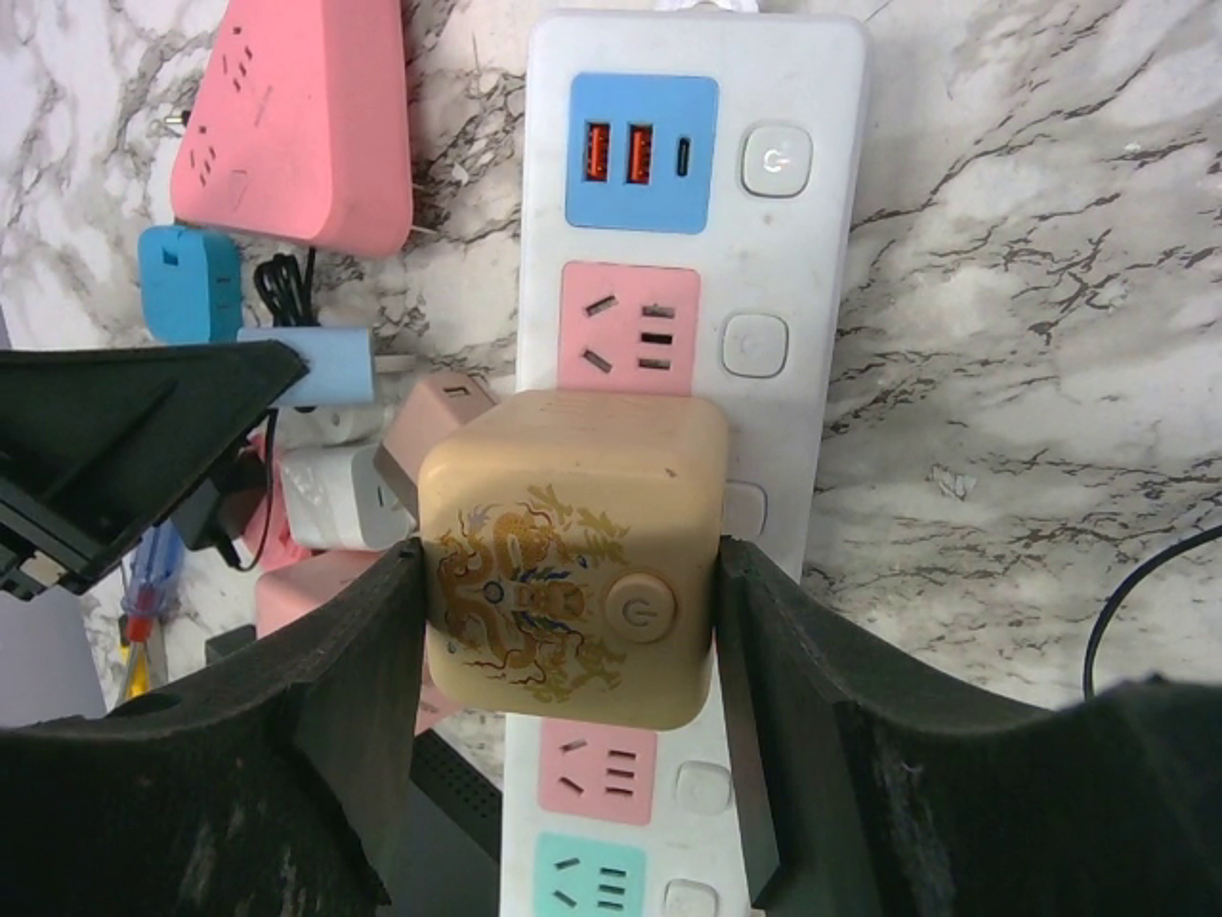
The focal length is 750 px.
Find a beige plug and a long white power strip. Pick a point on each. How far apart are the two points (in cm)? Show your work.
Beige plug: pixel (569, 507), depth ≈ 13.4 cm
Long white power strip: pixel (694, 138), depth ≈ 16.6 cm
Gap across the image ≈ 8.4 cm
Depth gap = 16.6 - 13.4 = 3.2 cm
Total distance = √(gap across the image² + depth gap²) = √(8.4² + 3.2²) = 9.0 cm
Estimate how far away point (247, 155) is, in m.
0.267
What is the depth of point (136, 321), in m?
0.419
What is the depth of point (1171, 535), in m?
0.168
